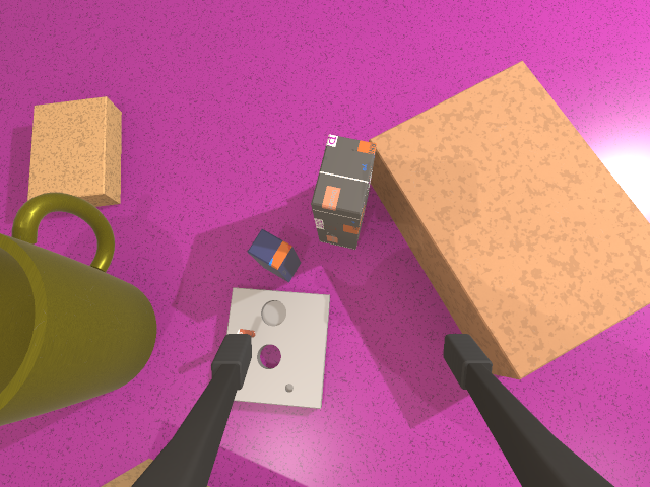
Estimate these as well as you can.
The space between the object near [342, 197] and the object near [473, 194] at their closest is 0.6 centimetres.
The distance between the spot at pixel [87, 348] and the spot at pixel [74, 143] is 16.2 centimetres.
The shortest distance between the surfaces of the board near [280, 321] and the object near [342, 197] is 3.5 centimetres.
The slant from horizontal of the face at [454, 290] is 90 deg.
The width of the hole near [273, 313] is 1.6 centimetres.
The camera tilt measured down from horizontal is 76 deg.
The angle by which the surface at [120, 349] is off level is 87 deg.
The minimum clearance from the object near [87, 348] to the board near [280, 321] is 4.9 centimetres.
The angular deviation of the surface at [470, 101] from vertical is 90 deg.
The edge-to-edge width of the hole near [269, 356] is 1.5 centimetres.
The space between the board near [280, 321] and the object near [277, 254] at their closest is 0.7 centimetres.
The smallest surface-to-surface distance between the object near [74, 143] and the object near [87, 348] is 3.0 centimetres.
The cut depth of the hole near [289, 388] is 0.4 centimetres.
